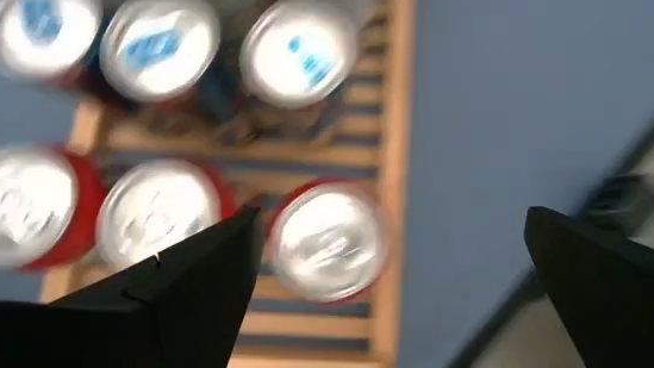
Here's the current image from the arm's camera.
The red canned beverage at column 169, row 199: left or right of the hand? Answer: left
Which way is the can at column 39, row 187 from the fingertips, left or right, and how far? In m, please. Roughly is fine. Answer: left by 0.13 meters
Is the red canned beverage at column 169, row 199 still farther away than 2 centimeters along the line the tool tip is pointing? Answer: yep
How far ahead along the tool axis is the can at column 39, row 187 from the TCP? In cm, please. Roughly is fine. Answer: 3 centimeters
